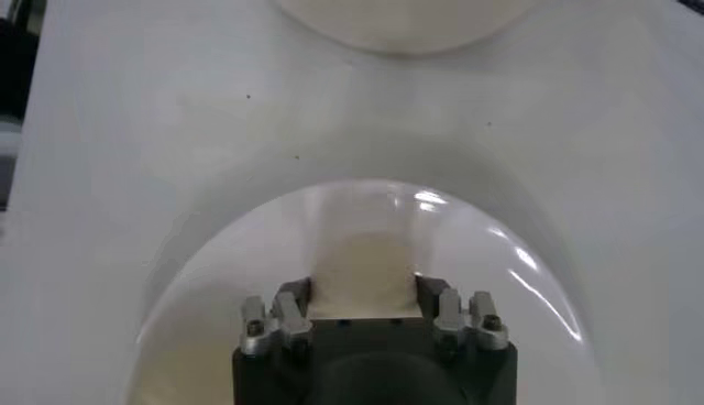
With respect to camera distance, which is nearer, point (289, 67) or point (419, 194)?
point (419, 194)

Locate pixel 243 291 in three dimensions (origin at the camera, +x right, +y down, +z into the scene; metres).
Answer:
(-0.075, 0.056, 0.246)

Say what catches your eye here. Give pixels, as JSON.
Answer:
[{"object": "bun", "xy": [363, 273]}]

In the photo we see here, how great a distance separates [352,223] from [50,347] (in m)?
0.225

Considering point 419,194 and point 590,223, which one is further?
point 590,223

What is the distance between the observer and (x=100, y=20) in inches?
10.92

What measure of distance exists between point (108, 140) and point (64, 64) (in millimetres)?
69

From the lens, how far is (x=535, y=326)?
25.7 centimetres

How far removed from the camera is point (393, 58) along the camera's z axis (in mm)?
290

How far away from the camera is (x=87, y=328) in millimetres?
251

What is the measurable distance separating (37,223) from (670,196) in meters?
0.484

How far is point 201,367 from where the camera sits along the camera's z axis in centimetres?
23.9

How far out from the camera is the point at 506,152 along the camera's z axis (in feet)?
0.941

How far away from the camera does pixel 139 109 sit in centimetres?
27.1

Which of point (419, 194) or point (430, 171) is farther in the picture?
point (430, 171)

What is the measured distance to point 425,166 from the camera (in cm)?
28.1

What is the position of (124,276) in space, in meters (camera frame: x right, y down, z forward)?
(-0.164, 0.048, 0.257)

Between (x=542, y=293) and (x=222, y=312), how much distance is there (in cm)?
22.2
